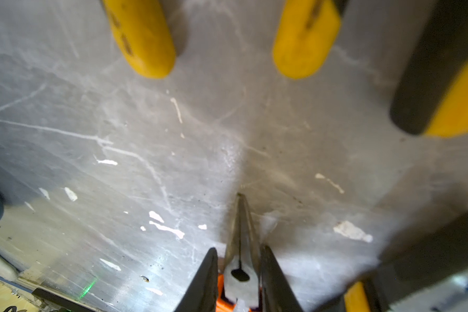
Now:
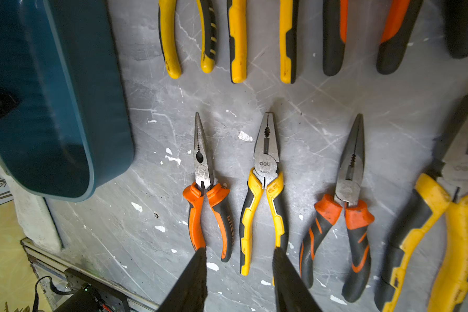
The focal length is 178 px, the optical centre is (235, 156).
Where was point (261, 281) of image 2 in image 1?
out of view
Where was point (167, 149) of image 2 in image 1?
[151, 213]
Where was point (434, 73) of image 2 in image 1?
out of view
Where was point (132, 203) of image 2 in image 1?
[101, 259]
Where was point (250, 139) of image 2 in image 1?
[366, 239]
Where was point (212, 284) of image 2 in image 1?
out of view
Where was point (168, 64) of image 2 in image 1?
[122, 26]
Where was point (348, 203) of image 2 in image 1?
out of view
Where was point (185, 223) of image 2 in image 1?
hidden
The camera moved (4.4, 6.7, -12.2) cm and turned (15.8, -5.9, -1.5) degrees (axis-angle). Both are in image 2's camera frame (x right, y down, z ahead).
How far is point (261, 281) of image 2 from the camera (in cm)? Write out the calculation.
In image 1: out of view, so can't triangulate
Estimated depth ≈ 22.3 cm
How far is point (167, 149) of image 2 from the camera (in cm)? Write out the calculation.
In image 1: (151, 213)
Lens distortion: small
Without the rotation = (151, 213) rotated by (-15.8, 5.9, 1.5) degrees = (161, 267)
Disparity in y = 267 - 149 = 118 px
Pixels from centre = 267 - 156 = 111 px
Depth = (focal length · move down - pixels from centre · move ahead) / disparity = (178 · 6.7 - 111 · (-12.2)) / 118 = (1192.6 - (-1354.2)) / 118 = 2546.8 / 118 = 21.6 cm
